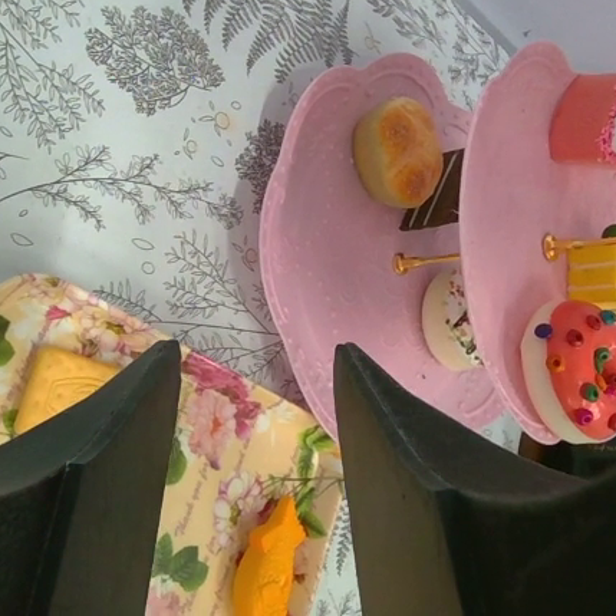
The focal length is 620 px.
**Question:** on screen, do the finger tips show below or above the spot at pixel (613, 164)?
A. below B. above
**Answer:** A.

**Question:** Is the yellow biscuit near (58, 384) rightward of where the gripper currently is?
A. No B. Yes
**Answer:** A.

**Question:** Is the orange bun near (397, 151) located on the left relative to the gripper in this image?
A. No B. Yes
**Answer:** A.

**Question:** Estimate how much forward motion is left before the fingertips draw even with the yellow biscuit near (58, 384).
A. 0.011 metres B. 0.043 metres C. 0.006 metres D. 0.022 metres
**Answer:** B.

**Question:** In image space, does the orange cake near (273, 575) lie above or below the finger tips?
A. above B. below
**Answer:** B.

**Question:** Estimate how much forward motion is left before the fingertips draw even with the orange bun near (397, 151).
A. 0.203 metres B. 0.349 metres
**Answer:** A.

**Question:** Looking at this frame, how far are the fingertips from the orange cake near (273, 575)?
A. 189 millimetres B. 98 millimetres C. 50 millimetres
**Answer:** A.

